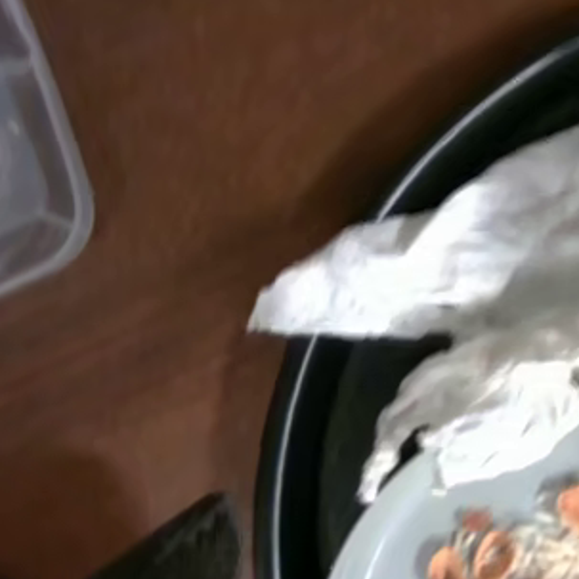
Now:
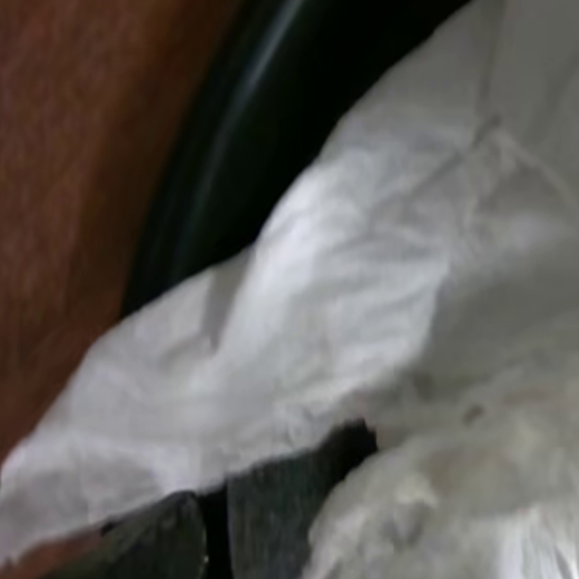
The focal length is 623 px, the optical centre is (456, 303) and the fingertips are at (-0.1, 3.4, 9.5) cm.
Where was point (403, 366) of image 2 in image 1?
[484, 302]
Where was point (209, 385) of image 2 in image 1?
[391, 273]
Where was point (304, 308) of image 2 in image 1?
[449, 251]
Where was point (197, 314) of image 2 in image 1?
[394, 234]
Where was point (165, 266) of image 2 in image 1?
[381, 204]
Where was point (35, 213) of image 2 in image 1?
[291, 166]
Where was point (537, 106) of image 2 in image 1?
out of view
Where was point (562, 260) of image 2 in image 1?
out of view
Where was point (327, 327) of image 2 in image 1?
[457, 265]
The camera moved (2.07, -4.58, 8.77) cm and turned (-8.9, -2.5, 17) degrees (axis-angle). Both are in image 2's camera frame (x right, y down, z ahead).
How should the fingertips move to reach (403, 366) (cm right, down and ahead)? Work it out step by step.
In image 1: (484, 302)
Lens distortion: small
Corrected for the turn = (484, 302) rotated by (8.9, 2.5, -17) degrees = (496, 193)
Disparity in y = 193 - 366 = -173 px
Pixels from centre = 193 - 303 = -110 px
Depth = (focal length * move down - pixels from centre * move ahead) / disparity = (623 * (-4.58) - (-110) * 8.77) / (-173) = (-2853.34 - (-964.7)) / (-173) = -1888.64 / (-173) = 10.9 cm
Right of the camera = (x - centre x) * depth / focal length = (403 - 456) * 10.9 / 623 = -0.9 cm
Down from the camera = (y - centre y) * depth / focal length = (366 - 303) * 10.9 / 623 = 1.1 cm
From the fingertips = (right, down, depth) - fingertips = (-0.9, 1.1, 10.9) - (-0.1, 3.4, 9.5) = (-0.8, -2.3, 1.4) cm
Between the fingers? no
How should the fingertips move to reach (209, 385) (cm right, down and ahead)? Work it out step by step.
In image 1: (391, 273)
Lens distortion: small
Corrected for the turn = (391, 273) rotated by (8.9, 2.5, -17) degrees = (397, 193)
Disparity in y = 193 - 385 = -192 px
Pixels from centre = 193 - 303 = -110 px
Depth = (focal length * move down - pixels from centre * move ahead) / disparity = (623 * (-4.58) - (-110) * 8.77) / (-192) = (-2853.34 - (-964.7)) / (-192) = -1888.64 / (-192) = 9.8 cm
Right of the camera = (x - centre x) * depth / focal length = (209 - 456) * 9.8 / 623 = -3.9 cm
Down from the camera = (y - centre y) * depth / focal length = (385 - 303) * 9.8 / 623 = 1.3 cm
From the fingertips = (right, down, depth) - fingertips = (-3.9, 1.3, 9.8) - (-0.1, 3.4, 9.5) = (-3.8, -2.1, 0.3) cm
Between the fingers? maybe
